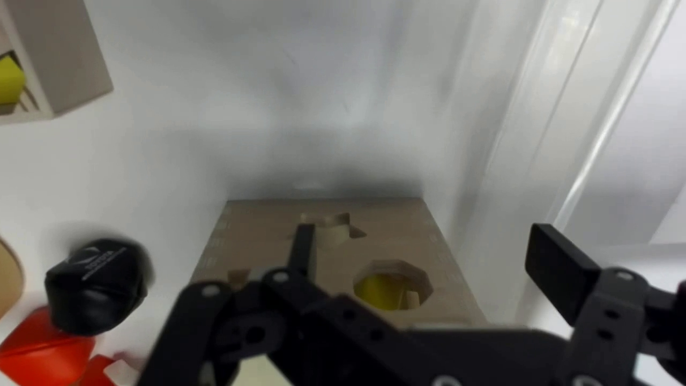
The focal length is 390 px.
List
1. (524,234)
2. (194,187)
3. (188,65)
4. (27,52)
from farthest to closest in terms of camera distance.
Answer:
(524,234) → (194,187) → (188,65) → (27,52)

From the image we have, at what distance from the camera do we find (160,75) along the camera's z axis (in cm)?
22.9

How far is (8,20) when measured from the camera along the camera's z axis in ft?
0.519

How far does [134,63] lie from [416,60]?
0.536 feet

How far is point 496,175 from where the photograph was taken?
27.6 cm

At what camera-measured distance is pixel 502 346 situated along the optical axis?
0.297ft

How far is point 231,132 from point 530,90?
191mm

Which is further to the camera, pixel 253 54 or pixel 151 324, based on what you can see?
pixel 151 324

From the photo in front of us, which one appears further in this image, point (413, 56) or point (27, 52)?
point (413, 56)

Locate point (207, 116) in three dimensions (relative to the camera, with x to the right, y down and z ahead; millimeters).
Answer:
(-85, -48, 241)

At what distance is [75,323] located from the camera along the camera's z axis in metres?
0.247

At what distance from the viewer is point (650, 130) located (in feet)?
0.883

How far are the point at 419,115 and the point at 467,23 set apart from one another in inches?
2.30

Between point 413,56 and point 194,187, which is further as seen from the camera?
point 194,187

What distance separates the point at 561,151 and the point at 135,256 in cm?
30.3

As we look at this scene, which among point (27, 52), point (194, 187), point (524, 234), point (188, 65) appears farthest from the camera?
point (524, 234)

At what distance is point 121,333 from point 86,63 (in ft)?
0.704

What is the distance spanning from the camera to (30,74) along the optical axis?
16.8 cm

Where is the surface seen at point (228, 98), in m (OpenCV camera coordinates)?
(-0.071, -0.058, 0.238)

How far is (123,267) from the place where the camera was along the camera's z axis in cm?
25.9

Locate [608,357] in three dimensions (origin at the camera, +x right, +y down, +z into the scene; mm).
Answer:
(51, 32, 77)

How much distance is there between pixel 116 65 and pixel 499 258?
29.4cm

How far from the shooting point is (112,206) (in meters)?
0.264
